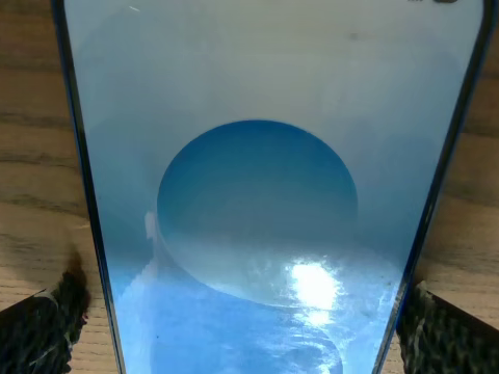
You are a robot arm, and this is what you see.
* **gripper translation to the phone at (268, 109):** right: 0.6 centimeters, then up: 5.7 centimeters, then back: 0.5 centimeters
